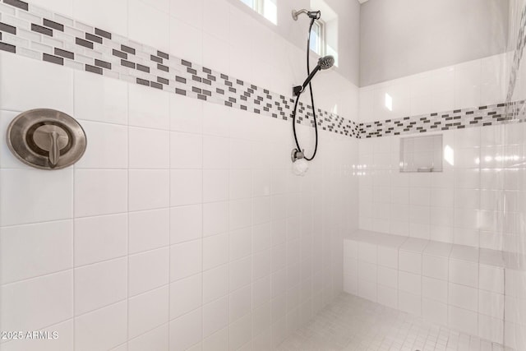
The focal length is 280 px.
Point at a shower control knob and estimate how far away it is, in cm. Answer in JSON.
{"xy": [46, 139], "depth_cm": 68.2}
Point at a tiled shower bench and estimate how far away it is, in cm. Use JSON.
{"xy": [432, 281], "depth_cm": 147.6}
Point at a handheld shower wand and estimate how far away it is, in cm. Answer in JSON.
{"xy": [319, 67], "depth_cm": 129.0}
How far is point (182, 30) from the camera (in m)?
0.91
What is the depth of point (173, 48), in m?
0.89
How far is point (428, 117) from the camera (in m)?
1.68
